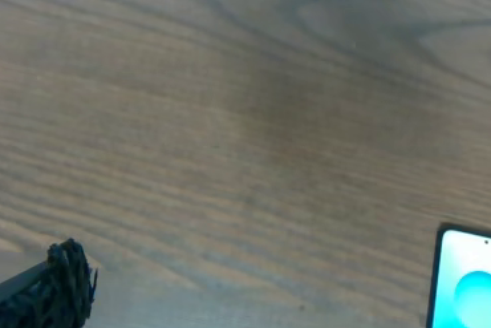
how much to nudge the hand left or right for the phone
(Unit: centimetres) Right by 14.3cm
